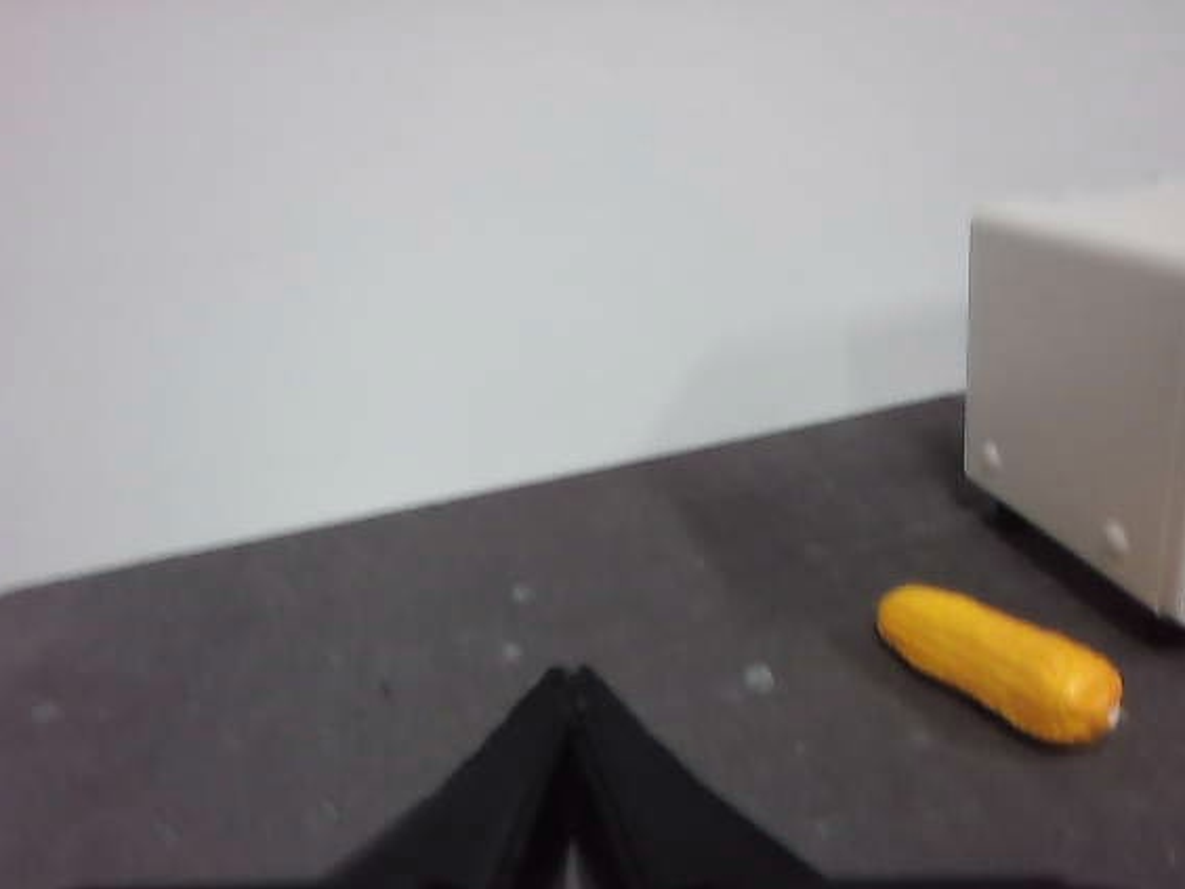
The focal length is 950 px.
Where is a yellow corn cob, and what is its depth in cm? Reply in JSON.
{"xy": [1001, 663], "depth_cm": 43.9}
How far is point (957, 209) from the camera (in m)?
0.789
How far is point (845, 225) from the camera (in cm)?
77.8
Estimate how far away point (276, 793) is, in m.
0.482
